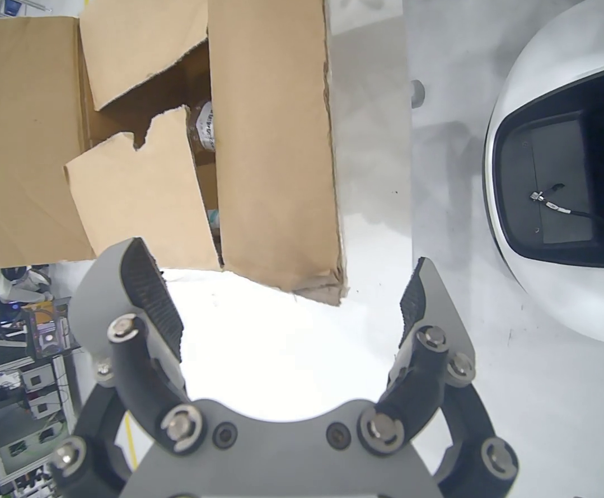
[INFO] measured depth of the bottle at <204, 129>: 13 in
[INFO] estimated depth of pixel <46, 6>: 89 in
[INFO] measured depth of pixel <177, 197>: 8 in
[INFO] the bottle at <204, 129> distance from pixel <134, 50>: 4 in
[INFO] Distance (pixel <453, 468>, pixel <177, 197>): 9 in
